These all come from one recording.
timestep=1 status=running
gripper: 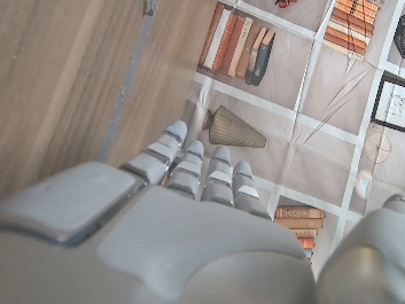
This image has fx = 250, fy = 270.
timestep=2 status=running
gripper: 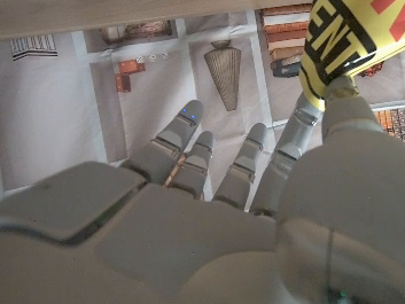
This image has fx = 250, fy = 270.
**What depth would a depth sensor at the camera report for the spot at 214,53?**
approx. 52.3cm

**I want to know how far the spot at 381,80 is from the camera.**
approx. 51.0cm

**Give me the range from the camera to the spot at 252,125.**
approx. 52.4cm

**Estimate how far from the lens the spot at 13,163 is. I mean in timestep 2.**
approx. 53.6cm

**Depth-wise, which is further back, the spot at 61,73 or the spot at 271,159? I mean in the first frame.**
the spot at 271,159

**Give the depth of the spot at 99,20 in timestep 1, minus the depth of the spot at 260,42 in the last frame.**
-32.7cm

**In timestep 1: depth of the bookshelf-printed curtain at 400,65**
approx. 49.4cm

